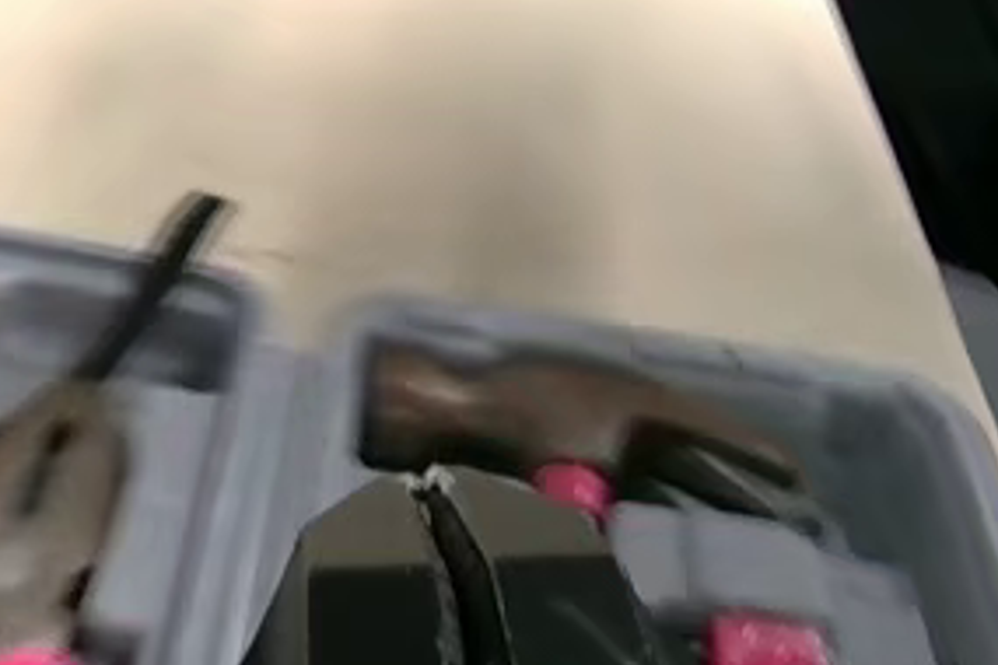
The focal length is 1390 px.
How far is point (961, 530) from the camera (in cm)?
23.0
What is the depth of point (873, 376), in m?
0.247
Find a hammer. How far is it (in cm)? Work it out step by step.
Location: (579, 425)
Edges: (369, 385), (808, 495)
Apparent size = √((808 - 369)² + (495 - 385)²) = 453 px
Actual size ≈ 7.7 cm
Distance from the camera = focal length · actual size / apparent size = 1390 · 7.7 / 453 = 23.6 cm
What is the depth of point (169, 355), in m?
0.253
